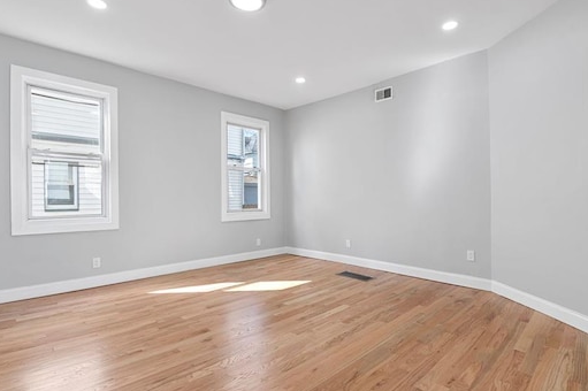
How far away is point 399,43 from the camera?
3.33 metres

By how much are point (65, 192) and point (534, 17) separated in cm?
536

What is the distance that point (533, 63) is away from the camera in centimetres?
283

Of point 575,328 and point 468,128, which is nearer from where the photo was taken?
point 575,328

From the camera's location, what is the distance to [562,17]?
255 centimetres

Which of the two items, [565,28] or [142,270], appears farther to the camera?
[142,270]

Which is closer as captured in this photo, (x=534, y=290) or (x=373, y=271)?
(x=534, y=290)

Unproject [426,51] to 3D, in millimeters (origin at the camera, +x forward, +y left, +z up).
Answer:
(3494, -1541, 1670)

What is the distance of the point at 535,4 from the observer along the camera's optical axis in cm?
261

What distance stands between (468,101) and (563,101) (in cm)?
108

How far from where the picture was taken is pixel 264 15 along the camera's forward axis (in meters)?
2.86

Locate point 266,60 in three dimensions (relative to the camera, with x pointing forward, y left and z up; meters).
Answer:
(3.80, 0.33, 1.66)

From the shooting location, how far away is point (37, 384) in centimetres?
181

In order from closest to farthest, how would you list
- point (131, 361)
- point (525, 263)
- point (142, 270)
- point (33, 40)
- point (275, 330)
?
point (131, 361), point (275, 330), point (525, 263), point (33, 40), point (142, 270)

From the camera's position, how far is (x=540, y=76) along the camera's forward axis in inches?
108

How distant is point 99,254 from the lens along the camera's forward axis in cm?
387

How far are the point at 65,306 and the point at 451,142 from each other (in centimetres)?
462

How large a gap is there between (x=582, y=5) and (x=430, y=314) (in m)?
2.85

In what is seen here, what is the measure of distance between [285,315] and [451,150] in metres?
2.76

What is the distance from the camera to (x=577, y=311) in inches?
93.6

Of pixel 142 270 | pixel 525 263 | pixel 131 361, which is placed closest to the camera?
pixel 131 361

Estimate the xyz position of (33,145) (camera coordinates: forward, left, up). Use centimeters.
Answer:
(352, 288, 55)

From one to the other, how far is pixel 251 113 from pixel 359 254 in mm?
3092
